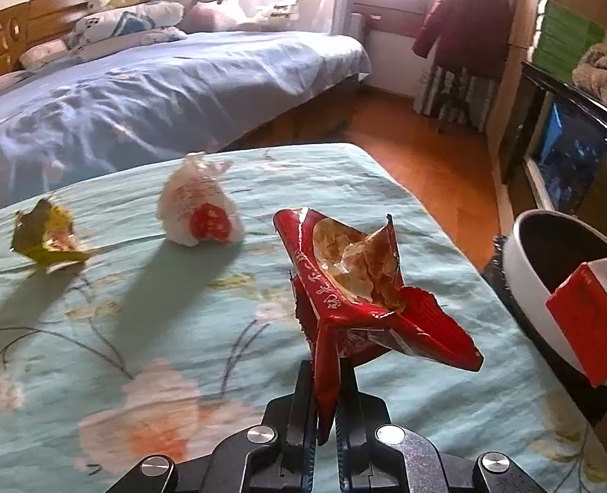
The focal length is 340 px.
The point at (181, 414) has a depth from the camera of sixteen centimetres.
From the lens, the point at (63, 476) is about twelve centimetres away.
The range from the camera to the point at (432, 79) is two hundred eight centimetres.
